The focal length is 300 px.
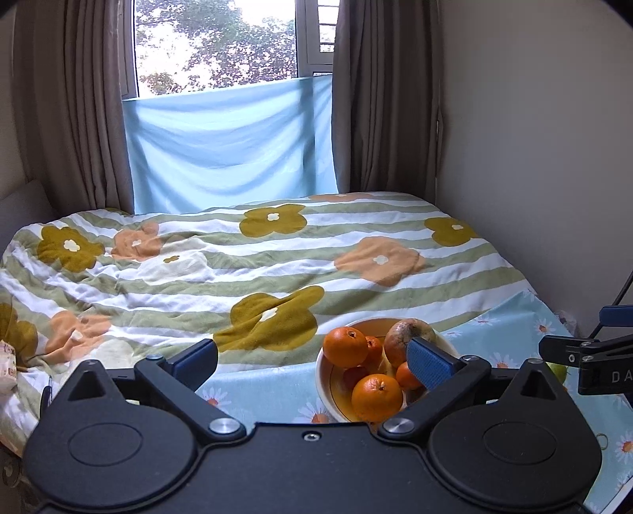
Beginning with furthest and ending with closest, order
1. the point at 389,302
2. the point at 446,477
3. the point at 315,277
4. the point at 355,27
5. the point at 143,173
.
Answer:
the point at 143,173 → the point at 355,27 → the point at 315,277 → the point at 389,302 → the point at 446,477

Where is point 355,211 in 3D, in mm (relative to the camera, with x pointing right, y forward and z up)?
(179, 1191, 258)

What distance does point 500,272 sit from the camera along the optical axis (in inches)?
31.10

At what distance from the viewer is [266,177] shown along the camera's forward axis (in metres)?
1.515

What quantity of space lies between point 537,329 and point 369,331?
33.2 cm

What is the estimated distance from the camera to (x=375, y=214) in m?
1.186

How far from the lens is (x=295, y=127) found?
1407 millimetres

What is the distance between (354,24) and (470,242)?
1.127 metres

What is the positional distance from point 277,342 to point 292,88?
1265mm

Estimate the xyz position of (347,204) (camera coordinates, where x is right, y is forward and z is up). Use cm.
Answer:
(15.2, 123.6, 29.9)

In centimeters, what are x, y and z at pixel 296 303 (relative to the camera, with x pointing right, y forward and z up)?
(-3.8, 74.2, -7.3)

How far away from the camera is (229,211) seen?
1221mm

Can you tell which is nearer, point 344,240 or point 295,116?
point 344,240

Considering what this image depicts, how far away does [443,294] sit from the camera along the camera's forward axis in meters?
0.775

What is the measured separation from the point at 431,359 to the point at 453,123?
4.816 ft

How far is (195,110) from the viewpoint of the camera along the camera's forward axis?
4.063 feet

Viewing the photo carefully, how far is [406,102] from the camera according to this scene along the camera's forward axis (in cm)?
125.1

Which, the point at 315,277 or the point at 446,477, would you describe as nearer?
the point at 446,477

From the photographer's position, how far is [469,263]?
86.4 cm

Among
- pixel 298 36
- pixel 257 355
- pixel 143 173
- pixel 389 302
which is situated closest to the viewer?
pixel 257 355

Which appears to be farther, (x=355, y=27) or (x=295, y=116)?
(x=295, y=116)

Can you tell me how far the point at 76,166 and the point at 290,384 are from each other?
1.475 meters

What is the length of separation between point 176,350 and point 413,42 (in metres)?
1.612
